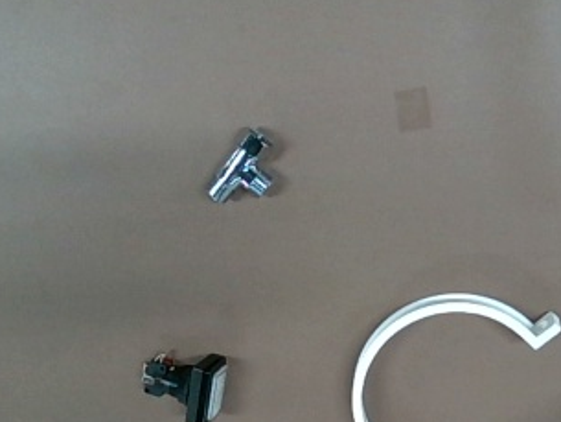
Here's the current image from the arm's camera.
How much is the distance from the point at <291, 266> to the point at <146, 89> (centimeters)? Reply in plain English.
The distance from the point at <291, 266> to the point at <146, 89> is 17.1 cm.
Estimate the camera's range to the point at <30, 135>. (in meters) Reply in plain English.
In this image, the depth of the point at <30, 135> is roughly 0.564 m.
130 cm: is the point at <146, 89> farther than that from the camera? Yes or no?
no
